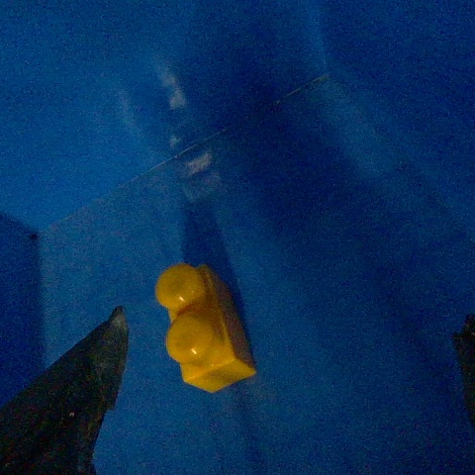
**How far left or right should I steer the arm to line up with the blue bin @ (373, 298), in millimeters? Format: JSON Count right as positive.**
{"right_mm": 68}

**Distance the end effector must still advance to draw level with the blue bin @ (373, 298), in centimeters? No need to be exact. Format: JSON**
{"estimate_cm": 12}

